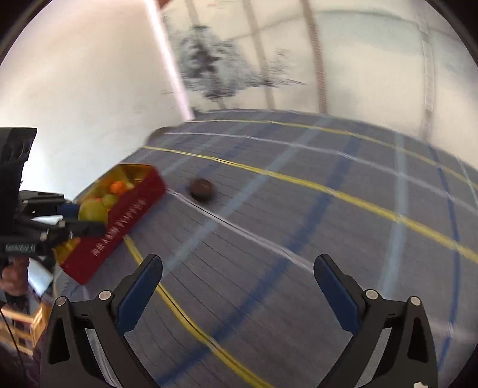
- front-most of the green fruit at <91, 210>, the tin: The green fruit.
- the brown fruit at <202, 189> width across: 0.043 m.
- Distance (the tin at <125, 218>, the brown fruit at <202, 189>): 0.131 m.
